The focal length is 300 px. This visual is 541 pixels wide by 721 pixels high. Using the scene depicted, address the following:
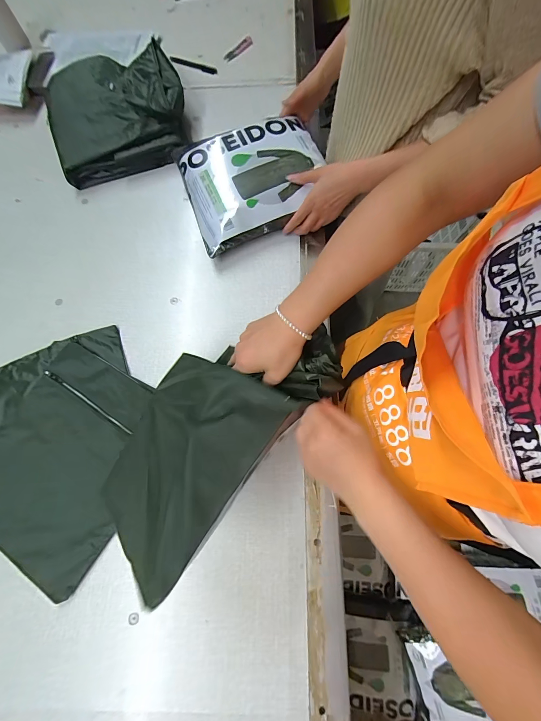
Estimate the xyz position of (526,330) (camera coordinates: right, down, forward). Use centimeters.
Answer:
(14.6, -1.7, 17.0)

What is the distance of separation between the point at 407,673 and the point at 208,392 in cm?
93.2

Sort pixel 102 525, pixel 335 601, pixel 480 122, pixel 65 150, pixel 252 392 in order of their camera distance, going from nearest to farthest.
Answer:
pixel 480 122
pixel 252 392
pixel 335 601
pixel 102 525
pixel 65 150

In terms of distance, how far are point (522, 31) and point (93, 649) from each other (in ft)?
2.88

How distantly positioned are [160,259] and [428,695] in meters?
1.12

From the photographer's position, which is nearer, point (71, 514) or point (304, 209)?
point (71, 514)

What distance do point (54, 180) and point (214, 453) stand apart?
0.74 meters

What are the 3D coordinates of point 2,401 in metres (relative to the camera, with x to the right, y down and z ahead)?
(-0.455, 0.070, 0.505)

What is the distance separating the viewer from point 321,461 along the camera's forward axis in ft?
1.01

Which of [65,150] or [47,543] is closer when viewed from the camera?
[47,543]

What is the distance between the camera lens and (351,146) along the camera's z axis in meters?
0.54

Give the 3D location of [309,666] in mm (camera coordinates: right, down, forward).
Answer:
(50, 390, 380)

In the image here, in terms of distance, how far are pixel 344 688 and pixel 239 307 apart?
1.838 feet

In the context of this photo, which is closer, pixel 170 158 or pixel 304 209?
pixel 304 209

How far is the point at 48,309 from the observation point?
564 millimetres

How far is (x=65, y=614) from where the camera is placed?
41.1 centimetres

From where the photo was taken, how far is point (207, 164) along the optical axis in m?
0.56

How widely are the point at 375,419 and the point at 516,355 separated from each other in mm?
208

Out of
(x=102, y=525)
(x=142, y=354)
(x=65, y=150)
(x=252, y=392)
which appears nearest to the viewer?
(x=252, y=392)

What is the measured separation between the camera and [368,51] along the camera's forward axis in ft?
1.34

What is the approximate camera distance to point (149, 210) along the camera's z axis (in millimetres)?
619

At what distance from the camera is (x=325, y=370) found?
1.197 feet

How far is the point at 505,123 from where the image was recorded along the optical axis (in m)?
0.22
